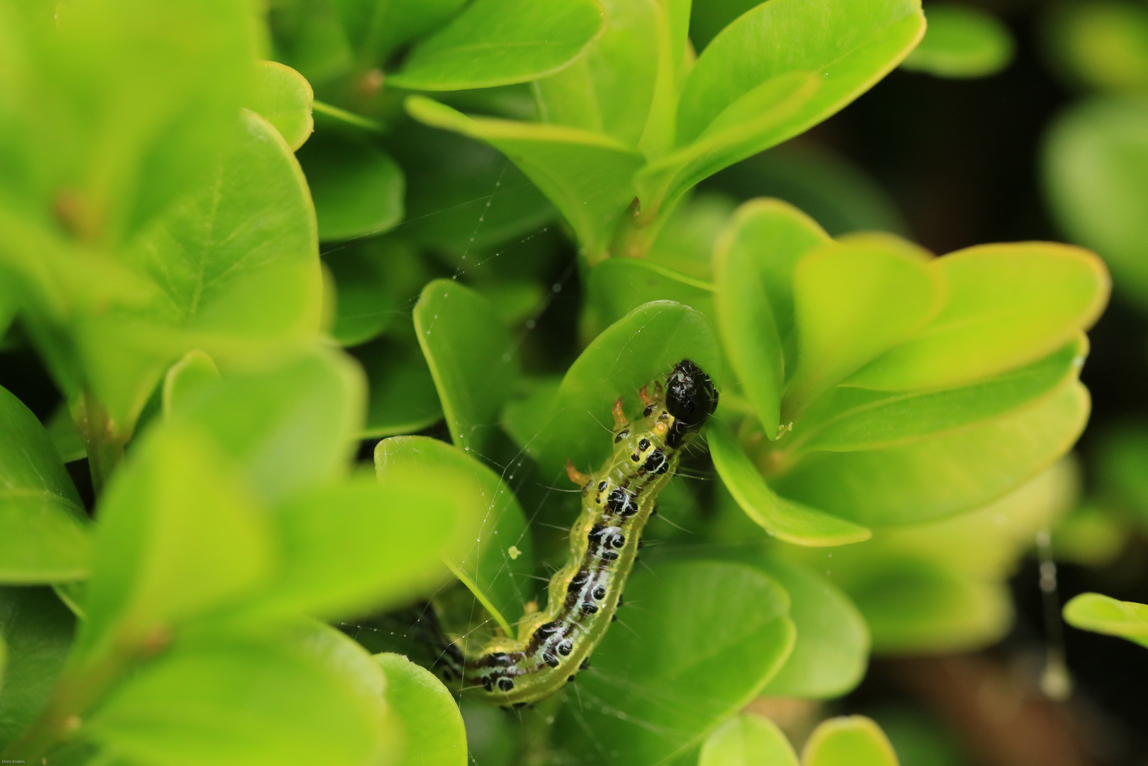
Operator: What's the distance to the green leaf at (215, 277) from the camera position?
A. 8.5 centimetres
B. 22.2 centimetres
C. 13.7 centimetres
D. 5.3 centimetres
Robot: A
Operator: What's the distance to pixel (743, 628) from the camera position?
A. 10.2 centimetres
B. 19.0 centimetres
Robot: A
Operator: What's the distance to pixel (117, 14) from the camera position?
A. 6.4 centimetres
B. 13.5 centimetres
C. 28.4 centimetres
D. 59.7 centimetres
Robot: A
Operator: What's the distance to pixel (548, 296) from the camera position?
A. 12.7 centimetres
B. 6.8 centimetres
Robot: A
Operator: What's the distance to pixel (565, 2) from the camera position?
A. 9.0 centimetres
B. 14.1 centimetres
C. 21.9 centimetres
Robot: A
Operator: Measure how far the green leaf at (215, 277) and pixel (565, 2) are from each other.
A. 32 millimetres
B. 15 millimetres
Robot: A
